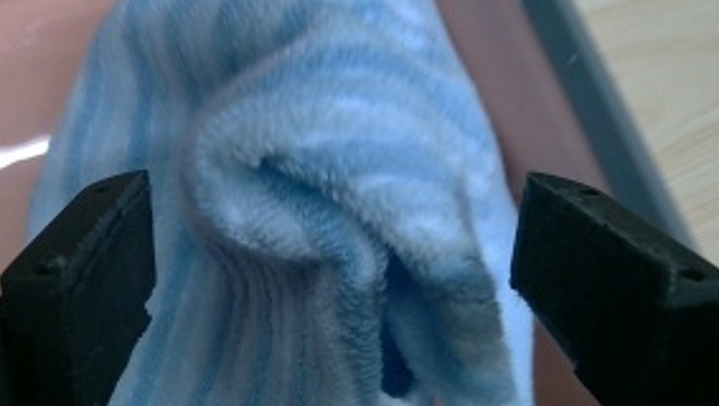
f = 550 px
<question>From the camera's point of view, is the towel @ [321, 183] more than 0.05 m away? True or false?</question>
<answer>True</answer>
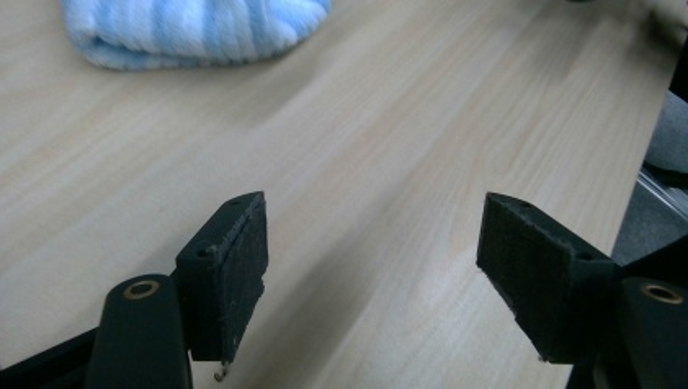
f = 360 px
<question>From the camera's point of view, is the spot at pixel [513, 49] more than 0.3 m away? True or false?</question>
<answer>False</answer>
